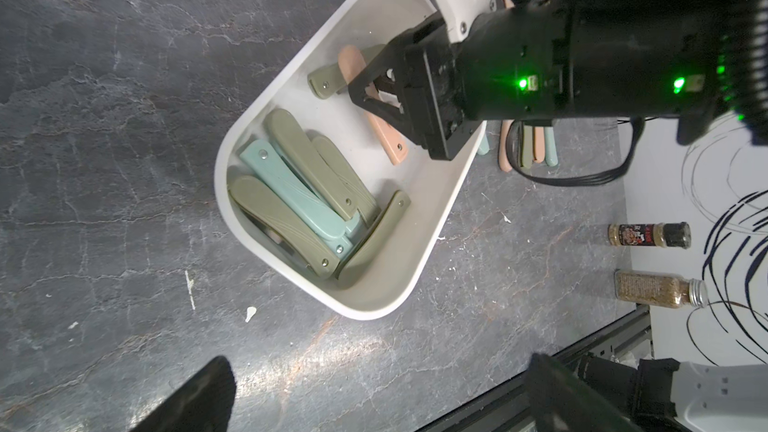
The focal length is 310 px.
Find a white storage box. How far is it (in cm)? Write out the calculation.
Pixel: (377, 298)
Opposite edges: (281, 71), (445, 219)
Size in pixels = √((445 - 281)² + (219 - 71)²) = 221 px
Real size ≈ 16.4 cm
Distance from the camera = focal length × real size / size in pixels = 310 × 16.4 / 221 = 23.0 cm
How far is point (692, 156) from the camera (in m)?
0.602
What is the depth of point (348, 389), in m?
0.271
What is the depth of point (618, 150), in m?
0.647
